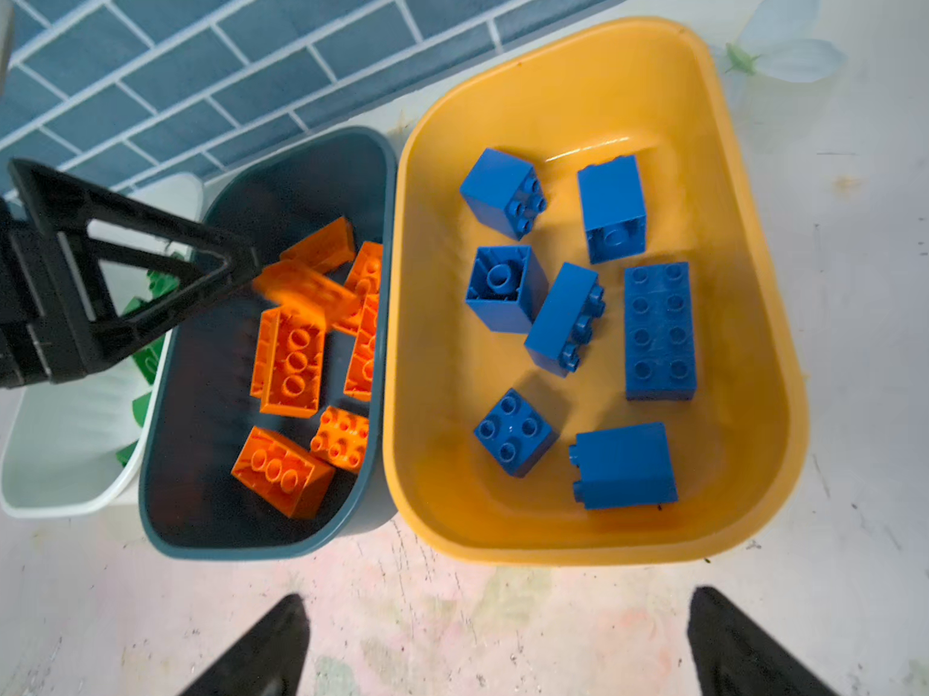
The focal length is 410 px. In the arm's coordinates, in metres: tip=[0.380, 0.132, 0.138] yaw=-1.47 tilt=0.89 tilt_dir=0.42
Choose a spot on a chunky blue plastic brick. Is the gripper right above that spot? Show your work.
Chunky blue plastic brick: at (513, 430)
Spot straight below the gripper: (582, 574)
Offset right in the image ~ -0.026 m
Offset up in the image ~ 0.065 m
Image right, in the arm's axes = (cos(yaw), sin(yaw)) = (cos(-1.47), sin(-1.47)) = (0.101, -0.995)
Image up, in the arm's axes = (-sin(yaw), cos(yaw)) = (0.995, 0.101)
Move = offset right * image right + offset up * image up = -0.026 * (0.101, -0.995) + 0.065 * (0.995, 0.101) = (0.062, 0.032) m
Target = tip + move = (0.380, 0.132) + (0.062, 0.032) = (0.442, 0.164) m
Distance to move = sqrt(0.062**2 + 0.032**2) = 0.070 m
Lined up (within 0.02 m)? 0.070 >= 0.02, so no
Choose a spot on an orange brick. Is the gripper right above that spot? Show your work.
Orange brick: at (276, 468)
Spot straight below the gripper: (582, 574)
Offset right in the image ~ -0.189 m
Offset up in the image ~ 0.057 m
Image right, in the arm's axes = (cos(yaw), sin(yaw)) = (cos(-1.47), sin(-1.47)) = (0.101, -0.995)
Image up, in the arm's axes = (-sin(yaw), cos(yaw)) = (0.995, 0.101)
Move = offset right * image right + offset up * image up = -0.189 * (0.101, -0.995) + 0.057 * (0.995, 0.101) = (0.038, 0.194) m
Target = tip + move = (0.380, 0.132) + (0.038, 0.194) = (0.418, 0.326) m
Distance to move = sqrt(0.038**2 + 0.194**2) = 0.198 m
Lined up (within 0.02 m)? 0.198 >= 0.02, so no
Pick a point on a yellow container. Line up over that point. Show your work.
Yellow container: at (618, 91)
Spot straight below the gripper: (582, 574)
Offset right in the image ~ 0.050 m
Offset up in the image ~ 0.242 m
Image right, in the arm's axes = (cos(yaw), sin(yaw)) = (cos(-1.47), sin(-1.47)) = (0.101, -0.995)
Image up, in the arm's axes = (-sin(yaw), cos(yaw)) = (0.995, 0.101)
Move = offset right * image right + offset up * image up = 0.050 * (0.101, -0.995) + 0.242 * (0.995, 0.101) = (0.246, -0.025) m
Target = tip + move = (0.380, 0.132) + (0.246, -0.025) = (0.626, 0.107) m
Distance to move = sqrt(0.246**2 + (-0.025)**2) = 0.247 m
Lined up before moving (within 0.02 m)? 0.247 >= 0.02, so no
